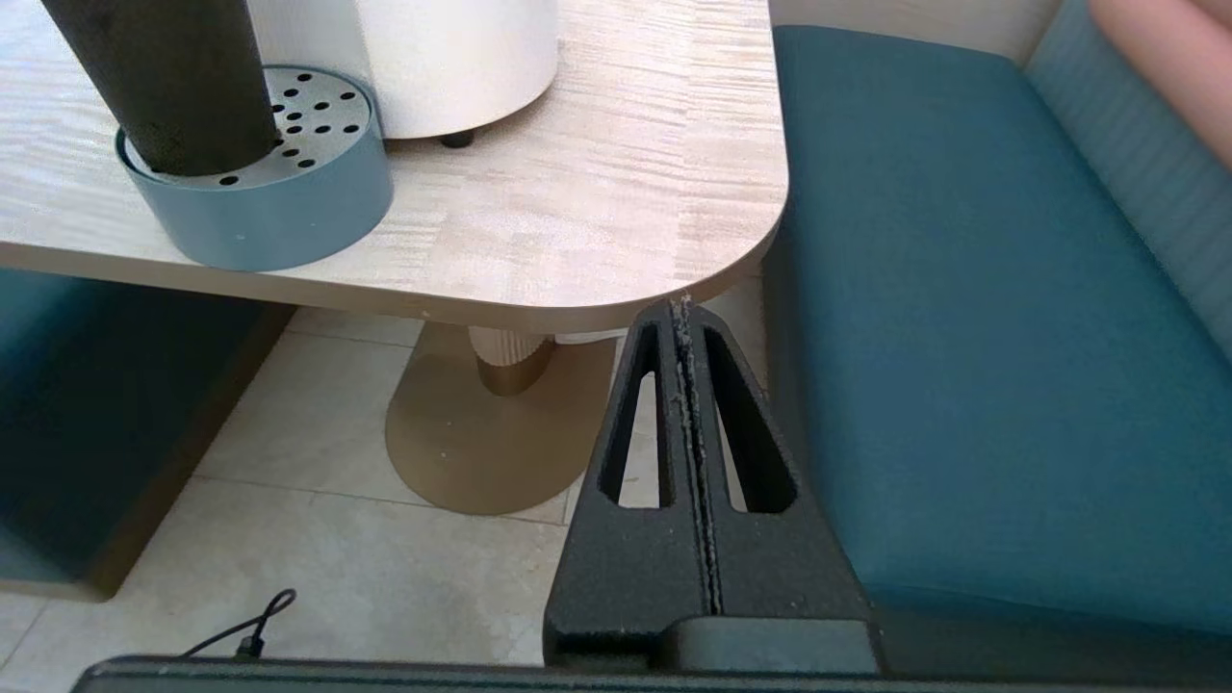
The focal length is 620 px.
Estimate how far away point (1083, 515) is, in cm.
51.8
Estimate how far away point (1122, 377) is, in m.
0.62
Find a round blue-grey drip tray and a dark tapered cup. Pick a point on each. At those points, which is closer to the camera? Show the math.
Round blue-grey drip tray: at (279, 207), depth ≈ 28.3 cm
Dark tapered cup: at (164, 81), depth ≈ 24.5 cm
Depths: 24.5 < 28.3
Answer: dark tapered cup
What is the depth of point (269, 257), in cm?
29.5
